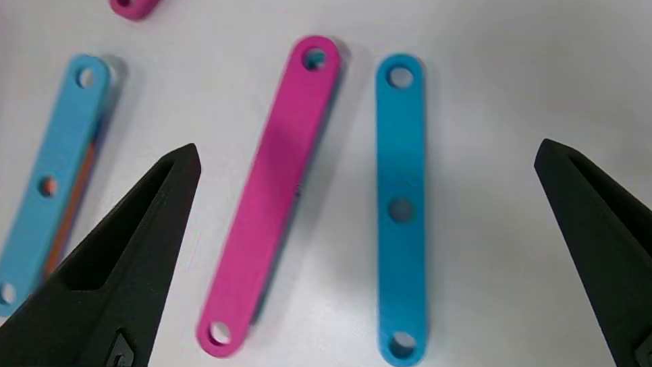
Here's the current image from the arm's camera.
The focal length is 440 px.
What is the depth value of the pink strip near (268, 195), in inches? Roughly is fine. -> approximately 7 in
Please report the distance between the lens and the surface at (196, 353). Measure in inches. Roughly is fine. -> approximately 7 in
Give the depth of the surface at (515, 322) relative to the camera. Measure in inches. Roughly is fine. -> approximately 6 in
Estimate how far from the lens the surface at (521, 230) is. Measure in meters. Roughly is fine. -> approximately 0.16 m
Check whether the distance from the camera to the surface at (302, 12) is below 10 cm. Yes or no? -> no
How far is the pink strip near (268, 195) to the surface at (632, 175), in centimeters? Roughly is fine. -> approximately 13 cm
